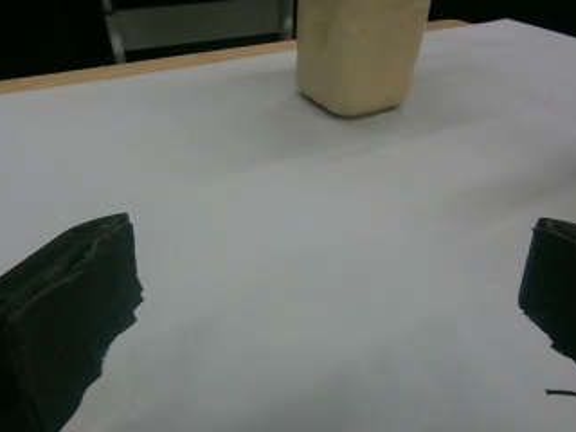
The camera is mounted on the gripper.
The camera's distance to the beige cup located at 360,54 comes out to 11.2 inches.
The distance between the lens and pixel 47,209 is 8.9 inches.
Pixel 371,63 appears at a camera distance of 11.5 inches.
